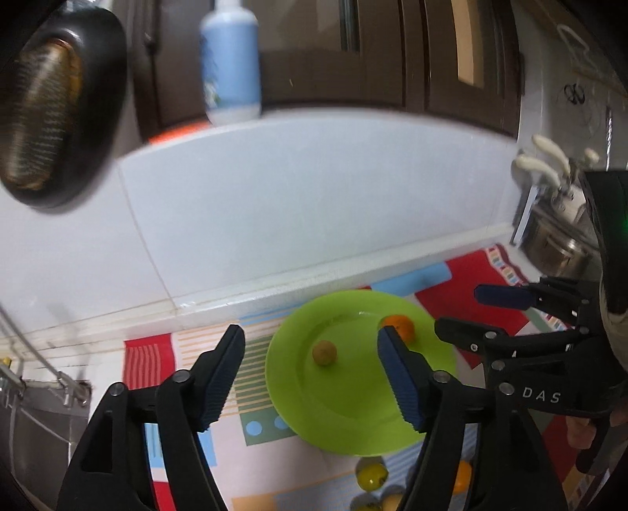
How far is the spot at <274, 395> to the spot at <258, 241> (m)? 0.170 m
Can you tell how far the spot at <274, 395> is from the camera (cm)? 21.8 cm
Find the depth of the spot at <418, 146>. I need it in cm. 25.7 cm
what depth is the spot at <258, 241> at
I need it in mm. 273 mm
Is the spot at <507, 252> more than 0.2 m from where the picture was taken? yes
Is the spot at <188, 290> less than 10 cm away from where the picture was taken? no
